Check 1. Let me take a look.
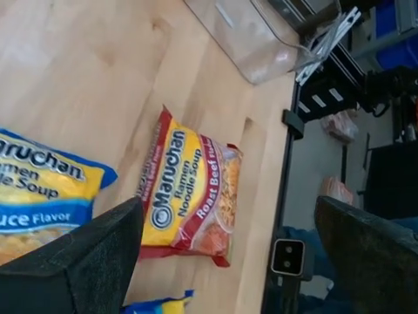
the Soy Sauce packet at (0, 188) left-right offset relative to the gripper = 148 millimetres to the left
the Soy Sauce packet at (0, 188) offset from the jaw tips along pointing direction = 72 millimetres
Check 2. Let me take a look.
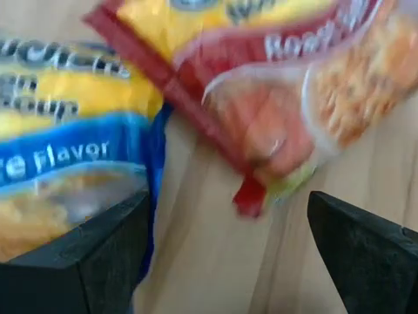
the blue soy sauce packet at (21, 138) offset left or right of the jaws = 73 millimetres to the left
